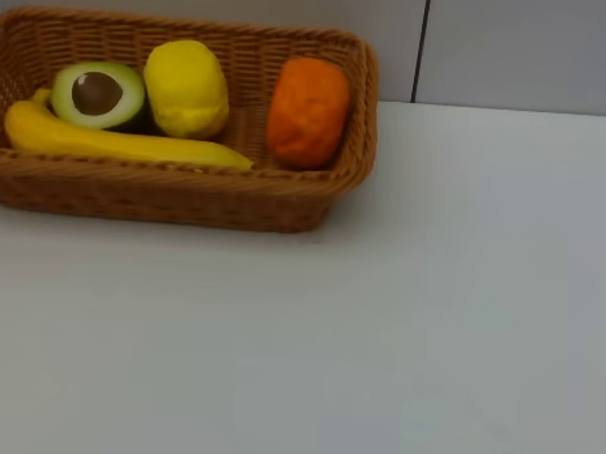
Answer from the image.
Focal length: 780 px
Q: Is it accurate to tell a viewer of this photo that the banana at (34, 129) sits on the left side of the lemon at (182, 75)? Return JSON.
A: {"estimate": "yes"}
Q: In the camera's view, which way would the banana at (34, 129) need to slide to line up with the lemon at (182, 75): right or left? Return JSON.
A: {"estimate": "right"}
